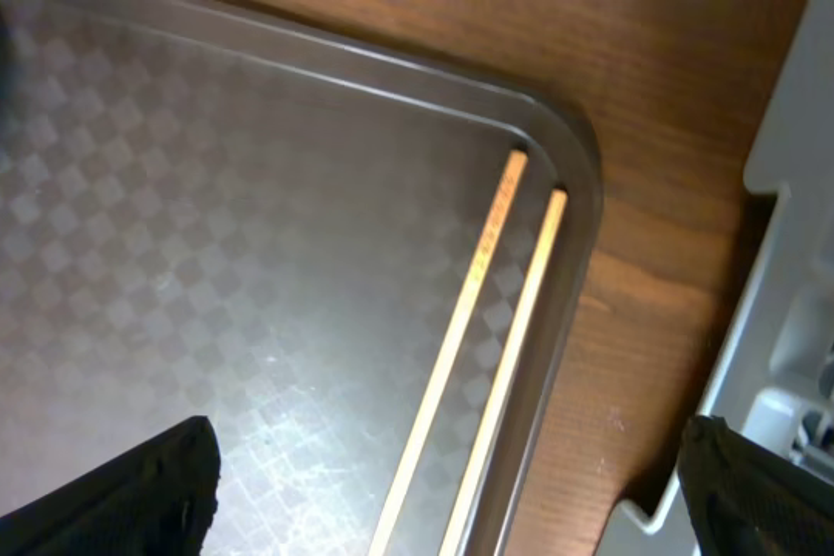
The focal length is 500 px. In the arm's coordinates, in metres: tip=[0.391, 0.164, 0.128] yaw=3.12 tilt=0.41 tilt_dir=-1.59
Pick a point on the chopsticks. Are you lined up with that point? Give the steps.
Chopsticks: pixel (461, 320)
Where the gripper would land: (440, 345)
Offset right in the picture ≈ 0.010 m
Offset up in the picture ≈ 0.012 m
Picture right, in the arm's axes = (cos(yaw), sin(yaw)) = (cos(3.12), sin(3.12)) = (-1.000, 0.022)
Picture up, in the arm's axes = (-sin(yaw), cos(yaw)) = (-0.022, -1.000)
Move = offset right * picture right + offset up * picture up = 0.010 * (-1.000, 0.022) + 0.012 * (-0.022, -1.000) = (-0.010, -0.012) m
New position = tip + move = (0.391, 0.164) + (-0.010, -0.012) = (0.381, 0.152) m
Length of the move = sqrt((-0.010)^2 + (-0.012)^2) = 0.016 m
Lined up (within 0.02 m)? 0.016 < 0.02, so yes
